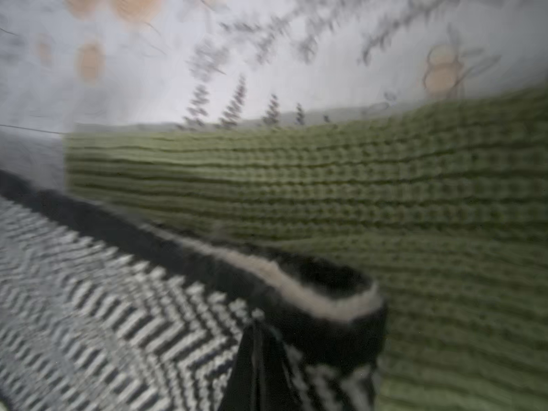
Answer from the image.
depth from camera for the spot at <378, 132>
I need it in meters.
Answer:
around 0.097 m
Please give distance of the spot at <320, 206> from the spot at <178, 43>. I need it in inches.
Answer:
around 4.2 in
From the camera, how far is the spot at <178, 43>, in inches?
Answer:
around 4.6 in
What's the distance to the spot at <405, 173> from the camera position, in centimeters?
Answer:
around 9.6 cm
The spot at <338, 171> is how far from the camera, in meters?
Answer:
around 0.102 m
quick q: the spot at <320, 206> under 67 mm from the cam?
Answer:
no
